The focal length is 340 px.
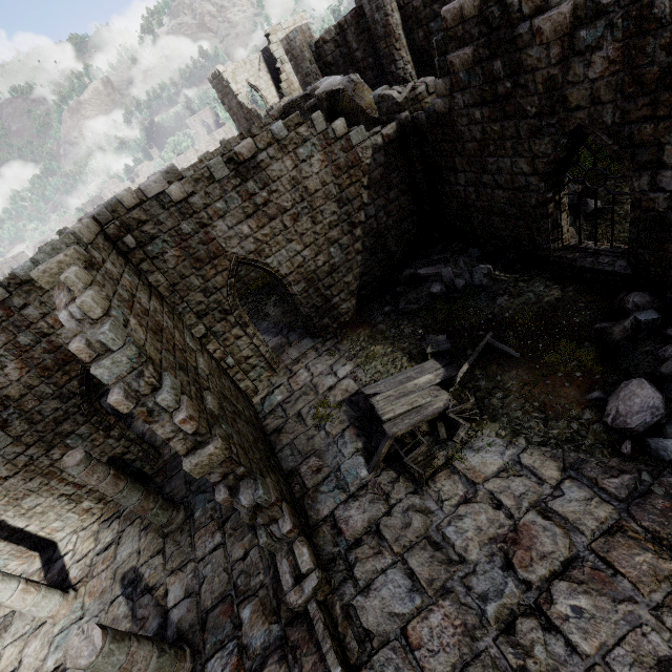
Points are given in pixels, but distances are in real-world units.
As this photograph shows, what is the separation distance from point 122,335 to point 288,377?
662 cm

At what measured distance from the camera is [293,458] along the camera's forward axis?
9.04m

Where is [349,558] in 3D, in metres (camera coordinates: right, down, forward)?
(0.26, 4.36, 6.59)

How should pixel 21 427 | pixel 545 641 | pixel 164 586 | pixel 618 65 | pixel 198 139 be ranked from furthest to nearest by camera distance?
1. pixel 198 139
2. pixel 21 427
3. pixel 164 586
4. pixel 618 65
5. pixel 545 641

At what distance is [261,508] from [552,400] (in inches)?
249

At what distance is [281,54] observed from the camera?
23.1 m

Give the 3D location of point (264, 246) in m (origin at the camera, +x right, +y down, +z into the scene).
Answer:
(-2.19, -2.73, 10.21)

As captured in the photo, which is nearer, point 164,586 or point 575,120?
point 575,120

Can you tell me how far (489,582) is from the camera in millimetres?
5355

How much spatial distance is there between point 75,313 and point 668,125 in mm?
10027

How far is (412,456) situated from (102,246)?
26.5 ft

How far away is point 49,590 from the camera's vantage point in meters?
8.59

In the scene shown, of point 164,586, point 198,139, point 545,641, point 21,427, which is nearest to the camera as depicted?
point 545,641

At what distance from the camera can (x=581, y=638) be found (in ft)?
14.7

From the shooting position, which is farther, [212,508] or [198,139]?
[198,139]

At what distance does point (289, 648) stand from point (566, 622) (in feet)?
14.7

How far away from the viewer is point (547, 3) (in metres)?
5.69

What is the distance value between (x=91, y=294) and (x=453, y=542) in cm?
745

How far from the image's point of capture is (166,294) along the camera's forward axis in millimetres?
9336

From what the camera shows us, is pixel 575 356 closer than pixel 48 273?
No

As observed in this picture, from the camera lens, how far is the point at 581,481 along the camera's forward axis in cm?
579

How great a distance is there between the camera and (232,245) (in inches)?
386

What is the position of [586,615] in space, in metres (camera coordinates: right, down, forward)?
(3.45, 3.85, 4.62)
